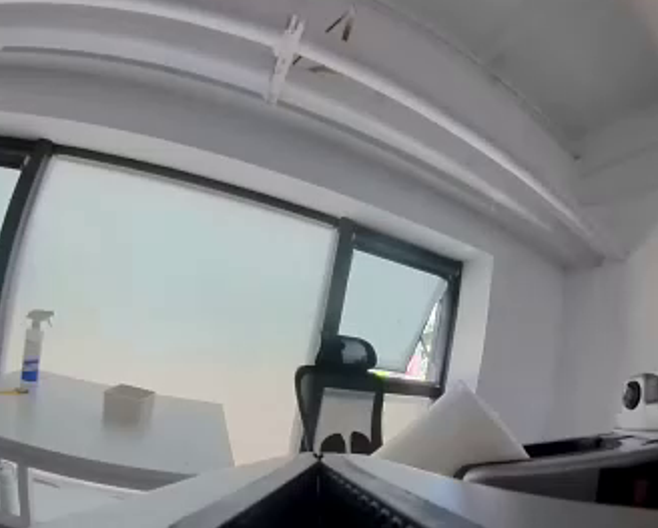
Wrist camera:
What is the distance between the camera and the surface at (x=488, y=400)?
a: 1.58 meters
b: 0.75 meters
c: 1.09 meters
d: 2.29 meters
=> a
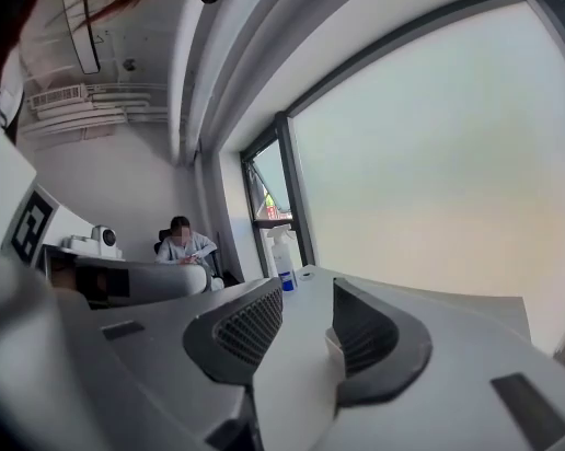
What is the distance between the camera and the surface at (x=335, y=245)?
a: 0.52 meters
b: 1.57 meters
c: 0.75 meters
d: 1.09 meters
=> d
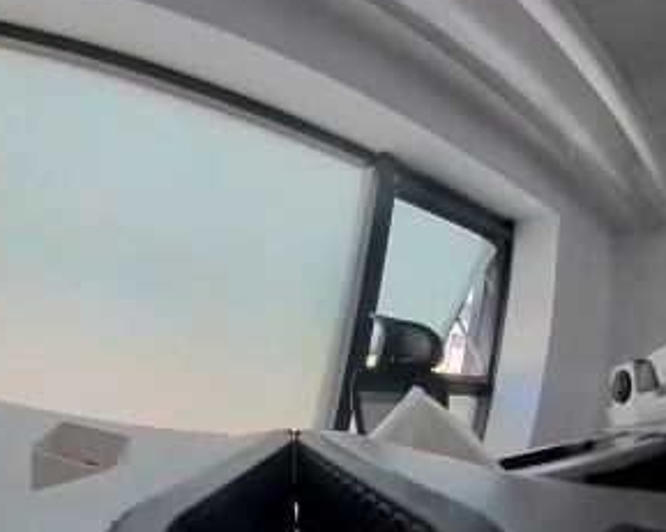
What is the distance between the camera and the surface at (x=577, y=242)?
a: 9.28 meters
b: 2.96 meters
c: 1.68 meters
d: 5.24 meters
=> c
